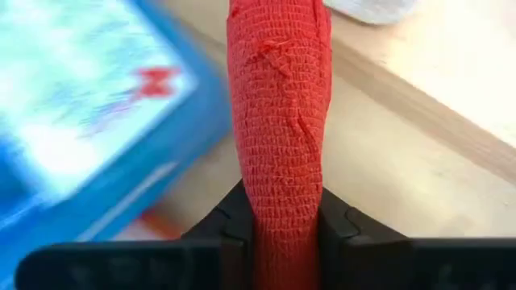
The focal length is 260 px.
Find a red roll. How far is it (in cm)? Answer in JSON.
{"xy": [278, 121], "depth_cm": 7.5}
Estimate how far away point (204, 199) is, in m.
0.147
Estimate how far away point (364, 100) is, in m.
0.145
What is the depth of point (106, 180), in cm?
12.0
